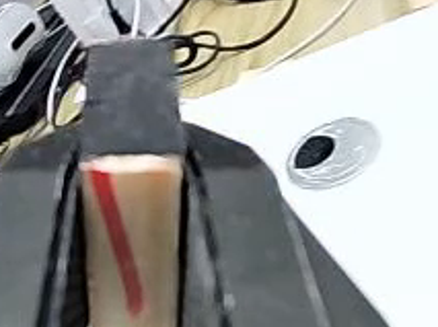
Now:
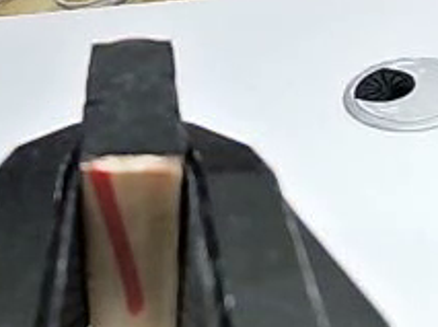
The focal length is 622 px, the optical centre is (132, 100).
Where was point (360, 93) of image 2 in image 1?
[298, 163]
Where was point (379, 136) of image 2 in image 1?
[315, 196]
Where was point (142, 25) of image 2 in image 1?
hidden
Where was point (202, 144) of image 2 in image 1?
on the gripper
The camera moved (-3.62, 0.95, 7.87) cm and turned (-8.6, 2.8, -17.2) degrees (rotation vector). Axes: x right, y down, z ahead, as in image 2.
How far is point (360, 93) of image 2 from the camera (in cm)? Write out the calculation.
In image 1: (298, 163)
Lens distortion: small
With the camera's turn undone = (298, 163) rotated by (8.6, -2.8, 17.2) degrees = (253, 111)
Shift in x = 253 - 360 = -107 px
Pixels from centre = 253 - 132 = 121 px
Depth = (focal length * move right - pixels from centre * move ahead) / shift = (622 * (-3.62) - 121 * 7.87) / (-107) = (-2251.64 - 952.27) / (-107) = -3203.91 / (-107) = 29.9 cm
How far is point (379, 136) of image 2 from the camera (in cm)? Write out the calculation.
In image 1: (315, 196)
Lens distortion: small
With the camera's turn undone = (315, 196) rotated by (8.6, -2.8, 17.2) degrees = (258, 146)
Shift in x = 258 - 379 = -121 px
Pixels from centre = 258 - 132 = 126 px
Depth = (focal length * move right - pixels from centre * move ahead) / shift = (622 * (-3.62) - 126 * 7.87) / (-121) = (-2251.64 - 991.62) / (-121) = -3243.26 / (-121) = 26.8 cm
